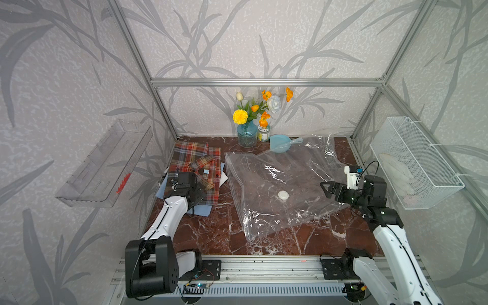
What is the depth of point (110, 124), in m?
0.729
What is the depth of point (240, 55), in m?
0.880
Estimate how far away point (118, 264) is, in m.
0.770
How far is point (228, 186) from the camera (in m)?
0.992
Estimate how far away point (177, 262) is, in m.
0.457
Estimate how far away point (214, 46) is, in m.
0.853
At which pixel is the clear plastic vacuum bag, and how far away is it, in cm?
(275, 195), 96.3 cm
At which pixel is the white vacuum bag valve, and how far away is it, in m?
(283, 194), 0.949 m
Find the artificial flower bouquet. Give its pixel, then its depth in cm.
(289, 94), 95.2 cm
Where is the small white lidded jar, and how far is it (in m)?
(263, 133), 1.162 m
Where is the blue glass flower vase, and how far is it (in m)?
(247, 131), 1.111 m
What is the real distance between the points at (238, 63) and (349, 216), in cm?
91.4
